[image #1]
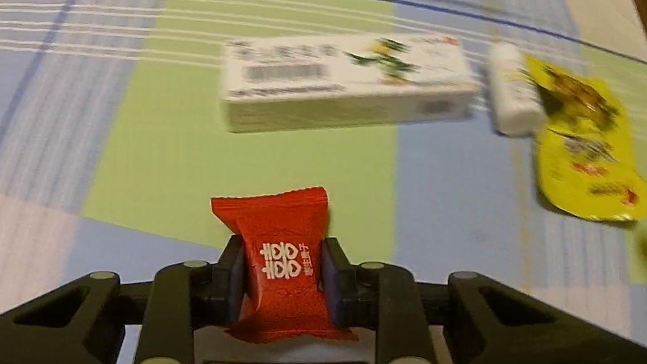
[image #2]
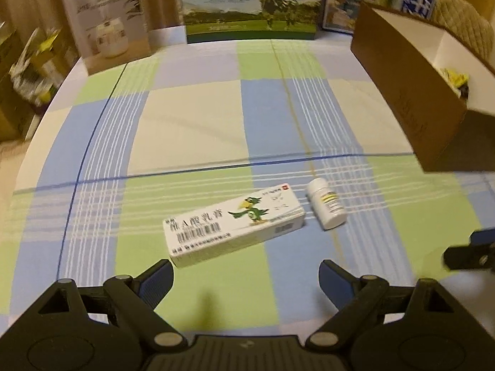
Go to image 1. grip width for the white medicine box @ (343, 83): 5 centimeters
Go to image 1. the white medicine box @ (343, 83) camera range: 20 centimeters
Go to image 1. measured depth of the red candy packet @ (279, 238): 14 centimeters
